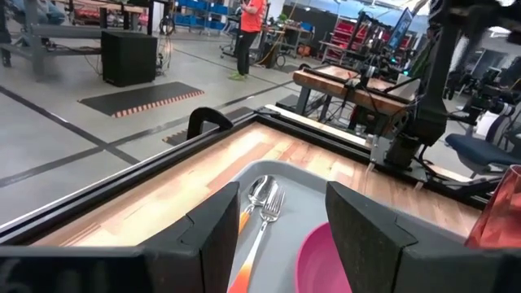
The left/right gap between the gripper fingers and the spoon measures 0.007 meters to the left.
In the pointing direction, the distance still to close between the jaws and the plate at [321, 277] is 0.132 meters.
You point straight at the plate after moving 0.056 meters to the right and 0.182 meters down.
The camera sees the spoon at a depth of 0.421 meters.
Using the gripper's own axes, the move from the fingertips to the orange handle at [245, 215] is 0.034 meters to the left, 0.153 meters down and 0.211 meters forward.
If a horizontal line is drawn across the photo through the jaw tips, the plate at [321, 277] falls below it.
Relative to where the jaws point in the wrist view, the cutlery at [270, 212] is 0.161 meters down.
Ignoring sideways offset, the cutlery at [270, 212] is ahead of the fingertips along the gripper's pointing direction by 0.231 meters.
